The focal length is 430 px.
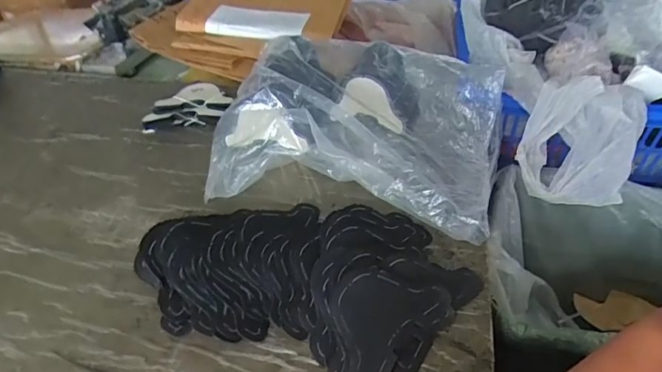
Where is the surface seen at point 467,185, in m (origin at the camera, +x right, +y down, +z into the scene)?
(0.162, 0.000, 0.511)

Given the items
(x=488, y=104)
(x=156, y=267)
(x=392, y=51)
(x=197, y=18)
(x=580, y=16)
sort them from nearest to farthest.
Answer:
(x=156, y=267)
(x=488, y=104)
(x=392, y=51)
(x=580, y=16)
(x=197, y=18)

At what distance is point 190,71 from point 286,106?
0.372 m

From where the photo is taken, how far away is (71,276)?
1.667ft

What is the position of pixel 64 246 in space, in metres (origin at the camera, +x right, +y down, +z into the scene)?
(-0.337, 0.076, 0.545)

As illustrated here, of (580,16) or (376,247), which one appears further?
(580,16)

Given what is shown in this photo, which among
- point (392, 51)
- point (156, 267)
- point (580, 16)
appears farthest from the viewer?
point (580, 16)

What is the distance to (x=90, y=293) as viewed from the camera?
488 millimetres

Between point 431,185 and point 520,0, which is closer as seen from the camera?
point 431,185

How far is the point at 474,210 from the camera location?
45.5 centimetres

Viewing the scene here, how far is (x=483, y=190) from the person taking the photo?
0.496 m

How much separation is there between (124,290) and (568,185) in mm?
603

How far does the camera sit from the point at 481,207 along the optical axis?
1.509ft

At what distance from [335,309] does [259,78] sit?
0.355 metres

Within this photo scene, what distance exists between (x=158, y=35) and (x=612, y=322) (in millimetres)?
1073

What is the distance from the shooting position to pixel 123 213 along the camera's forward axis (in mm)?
580

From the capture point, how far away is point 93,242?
546mm

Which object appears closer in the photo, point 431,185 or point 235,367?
point 235,367

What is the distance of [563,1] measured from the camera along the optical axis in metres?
0.780

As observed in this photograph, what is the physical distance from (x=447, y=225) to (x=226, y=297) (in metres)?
0.245

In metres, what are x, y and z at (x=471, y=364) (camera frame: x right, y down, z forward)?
(0.130, 0.166, 0.398)

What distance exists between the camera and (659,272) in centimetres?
76.0

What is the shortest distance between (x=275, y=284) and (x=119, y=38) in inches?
27.97
